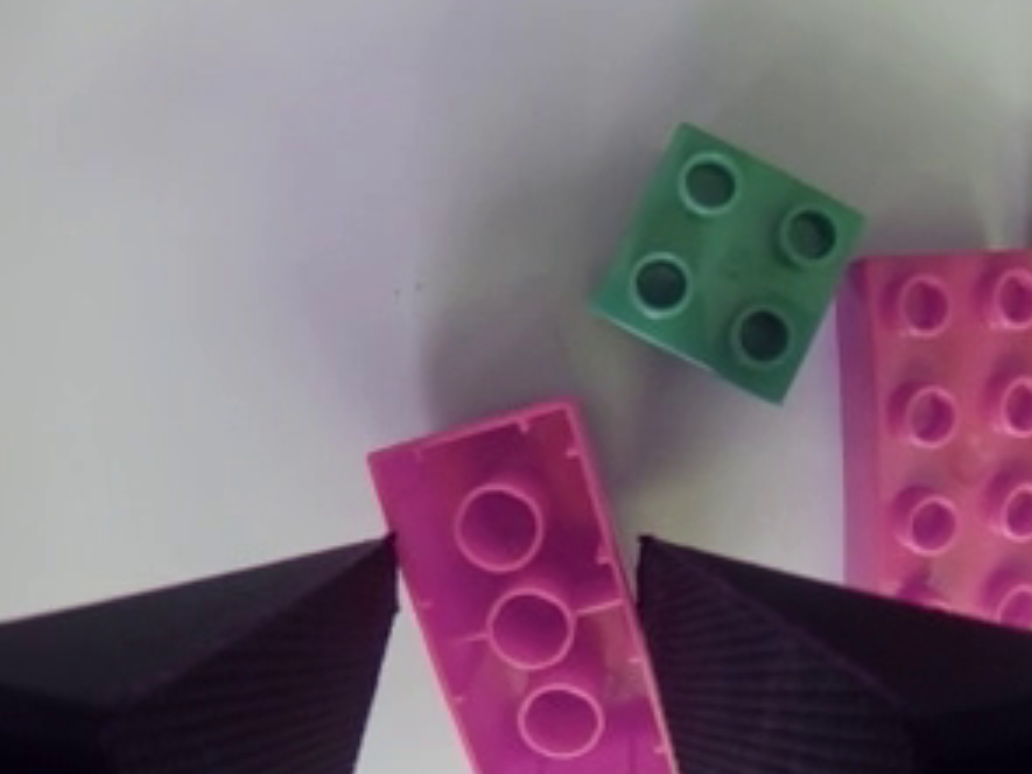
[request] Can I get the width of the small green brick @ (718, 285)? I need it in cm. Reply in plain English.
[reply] The width across the small green brick @ (718, 285) works out to 3.0 centimeters.
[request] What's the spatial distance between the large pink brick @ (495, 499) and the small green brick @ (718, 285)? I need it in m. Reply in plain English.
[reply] From the large pink brick @ (495, 499) to the small green brick @ (718, 285) it is 0.055 meters.
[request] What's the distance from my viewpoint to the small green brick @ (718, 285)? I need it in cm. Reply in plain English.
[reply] The small green brick @ (718, 285) appears at a camera distance of 11.2 centimeters.
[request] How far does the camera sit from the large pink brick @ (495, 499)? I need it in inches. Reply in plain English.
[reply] The distance between the lens and the large pink brick @ (495, 499) is 5.4 inches.
